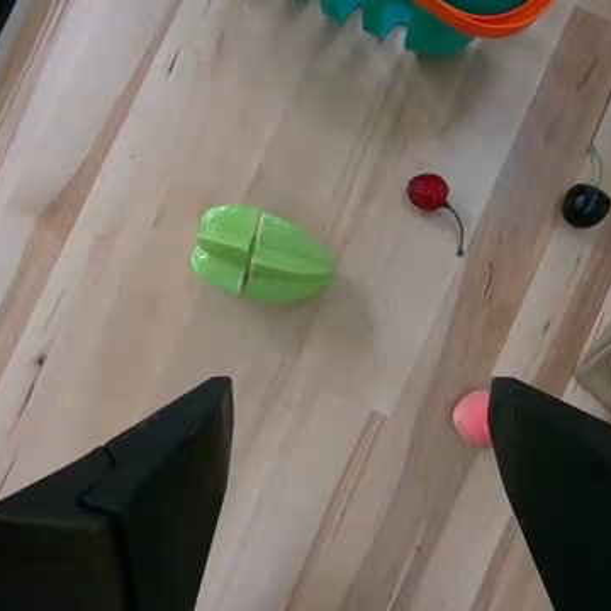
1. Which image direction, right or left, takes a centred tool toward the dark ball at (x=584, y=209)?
right
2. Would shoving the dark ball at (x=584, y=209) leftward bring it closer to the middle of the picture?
yes
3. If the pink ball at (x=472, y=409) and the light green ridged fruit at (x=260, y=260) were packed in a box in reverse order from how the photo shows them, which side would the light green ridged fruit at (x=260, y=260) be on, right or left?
right
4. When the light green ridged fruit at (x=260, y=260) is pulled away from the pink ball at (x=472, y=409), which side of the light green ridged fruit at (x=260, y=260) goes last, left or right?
right
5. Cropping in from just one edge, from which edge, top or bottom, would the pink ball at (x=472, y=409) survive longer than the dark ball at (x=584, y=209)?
top
